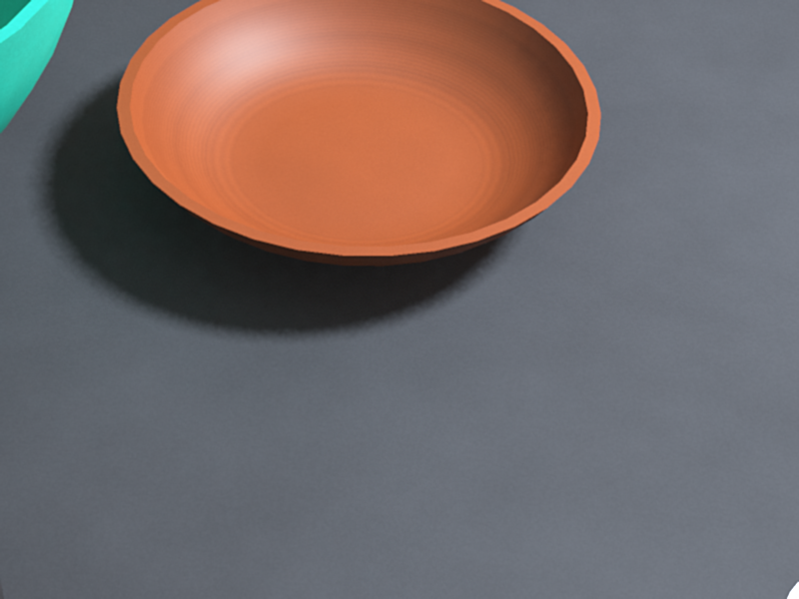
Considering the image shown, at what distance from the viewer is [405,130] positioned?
0.432 meters

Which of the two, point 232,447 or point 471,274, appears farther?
point 471,274

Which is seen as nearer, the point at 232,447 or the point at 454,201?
the point at 232,447

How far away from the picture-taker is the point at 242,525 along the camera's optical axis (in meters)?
0.340

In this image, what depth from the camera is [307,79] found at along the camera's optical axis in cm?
44.4

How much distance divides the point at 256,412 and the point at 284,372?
0.013m

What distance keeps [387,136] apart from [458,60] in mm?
32

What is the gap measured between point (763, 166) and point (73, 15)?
189 millimetres

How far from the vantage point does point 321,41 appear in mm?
449

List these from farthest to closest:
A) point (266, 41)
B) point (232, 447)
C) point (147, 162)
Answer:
point (266, 41) > point (147, 162) > point (232, 447)

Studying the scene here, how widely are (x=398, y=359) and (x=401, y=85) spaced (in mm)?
96

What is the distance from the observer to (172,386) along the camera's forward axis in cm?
36.8

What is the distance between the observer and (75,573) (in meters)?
0.330

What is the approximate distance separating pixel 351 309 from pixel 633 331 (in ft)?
0.208

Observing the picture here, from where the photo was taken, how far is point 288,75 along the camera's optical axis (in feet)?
1.456

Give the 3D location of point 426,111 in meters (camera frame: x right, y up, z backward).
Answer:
(0.007, 0.048, -0.438)

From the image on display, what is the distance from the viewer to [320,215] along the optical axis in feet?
1.331

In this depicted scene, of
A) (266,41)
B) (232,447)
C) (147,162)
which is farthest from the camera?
(266,41)

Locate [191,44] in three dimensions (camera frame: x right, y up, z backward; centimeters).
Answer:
(-5.2, 6.4, -43.3)

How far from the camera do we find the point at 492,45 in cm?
44.2

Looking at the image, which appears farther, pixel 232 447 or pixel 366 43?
pixel 366 43

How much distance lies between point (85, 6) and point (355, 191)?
111 mm

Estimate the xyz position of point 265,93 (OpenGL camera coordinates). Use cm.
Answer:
(-3.4, 5.2, -43.9)
